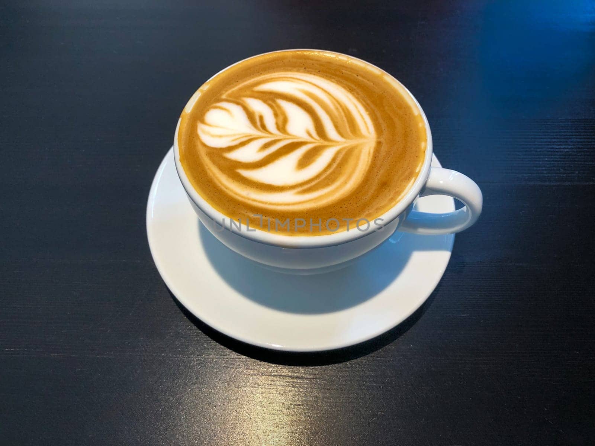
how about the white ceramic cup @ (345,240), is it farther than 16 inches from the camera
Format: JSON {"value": false}
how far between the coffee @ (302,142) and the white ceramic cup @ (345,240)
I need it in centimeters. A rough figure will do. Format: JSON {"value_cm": 5}
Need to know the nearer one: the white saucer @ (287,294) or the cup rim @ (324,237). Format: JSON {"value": "cup rim"}
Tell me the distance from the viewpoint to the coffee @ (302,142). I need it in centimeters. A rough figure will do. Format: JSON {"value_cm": 25}
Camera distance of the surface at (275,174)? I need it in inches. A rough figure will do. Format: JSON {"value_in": 9}
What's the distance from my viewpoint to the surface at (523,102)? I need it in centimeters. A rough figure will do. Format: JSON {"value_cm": 36}
